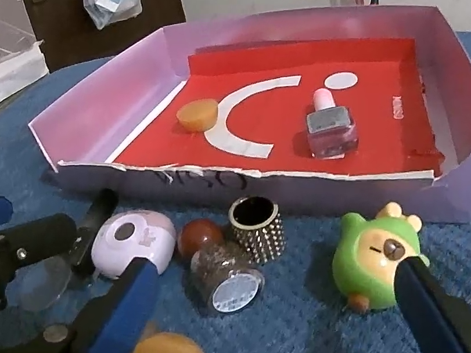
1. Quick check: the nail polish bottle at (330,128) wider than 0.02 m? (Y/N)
Y.
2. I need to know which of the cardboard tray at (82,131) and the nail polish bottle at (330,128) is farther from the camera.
The cardboard tray.
